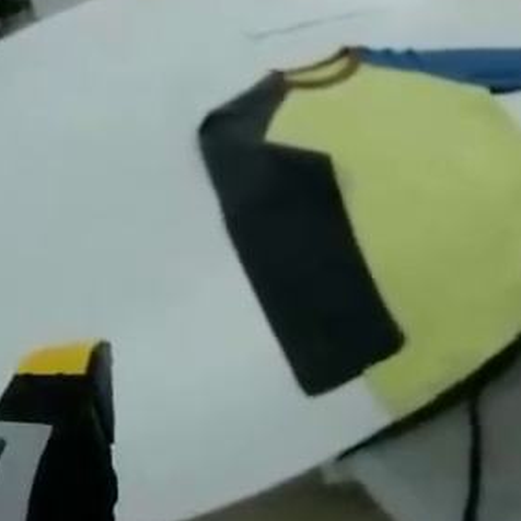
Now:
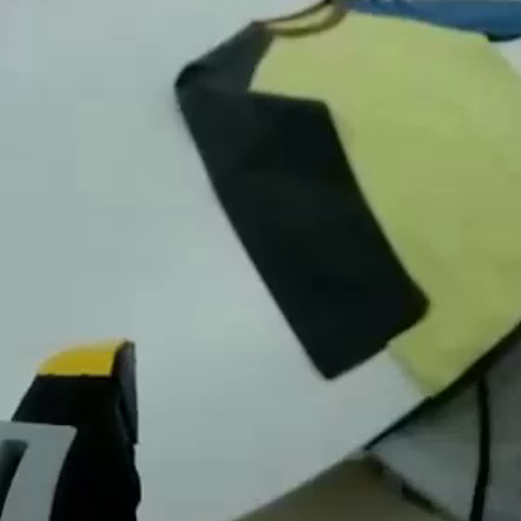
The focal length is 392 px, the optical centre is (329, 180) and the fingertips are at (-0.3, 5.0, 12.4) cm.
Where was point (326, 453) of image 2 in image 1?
[301, 460]
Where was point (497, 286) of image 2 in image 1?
[471, 326]
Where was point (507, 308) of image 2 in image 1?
[478, 346]
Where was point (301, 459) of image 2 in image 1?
[276, 463]
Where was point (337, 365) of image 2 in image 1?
[319, 385]
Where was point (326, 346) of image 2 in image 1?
[312, 368]
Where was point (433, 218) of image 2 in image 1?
[418, 263]
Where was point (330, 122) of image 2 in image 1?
[332, 173]
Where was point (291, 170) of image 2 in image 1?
[294, 215]
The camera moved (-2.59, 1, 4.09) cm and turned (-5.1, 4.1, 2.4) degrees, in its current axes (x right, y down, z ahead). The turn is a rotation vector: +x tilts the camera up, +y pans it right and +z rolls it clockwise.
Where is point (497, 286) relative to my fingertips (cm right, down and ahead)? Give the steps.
Match in image 1: (471, 326)
Lens distortion: significant, but it mostly cancels in the depth
Without the rotation = (471, 326) rotated by (5.1, -4.1, -2.4) degrees = (442, 279)
Disparity in x = 442 - 497 = -55 px
Pixels from centre = 442 - 329 = 113 px
Depth = (focal length × move right - pixels from centre × move ahead) / disparity = (392 × (-2.59) - 113 × 4.09) / (-55) = (-1015.28 - 462.17) / (-55) = -1477.45 / (-55) = 26.9 cm
Right of the camera ≈ 12.8 cm
Down from the camera ≈ 8.0 cm
From the fingertips = (right, down, depth) - fingertips = (12.8, 8.0, 26.9) - (-0.3, 5.0, 12.4) = (13.1, 3.0, 14.5) cm
If I closed now, would that point be between the fingertips? no
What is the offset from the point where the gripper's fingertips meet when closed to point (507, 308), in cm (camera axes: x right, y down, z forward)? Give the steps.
Match in image 1: (478, 346)
Lens distortion: significant, but it mostly cancels in the depth
Without the rotation = (478, 346) rotated by (5.1, -4.1, -2.4) degrees = (448, 297)
Disparity in x = 448 - 507 = -59 px
Pixels from centre = 448 - 329 = 119 px
Depth = (focal length × move right - pixels from centre × move ahead) / disparity = (392 × (-2.59) - 119 × 4.09) / (-59) = (-1015.28 - 486.71) / (-59) = -1501.99 / (-59) = 25.5 cm
Right of the camera ≈ 13.0 cm
Down from the camera ≈ 9.4 cm
From the fingertips = (right, down, depth) - fingertips = (13.0, 9.4, 25.5) - (-0.3, 5.0, 12.4) = (13.3, 4.4, 13.1) cm
If I closed now, would that point be between the fingertips? no
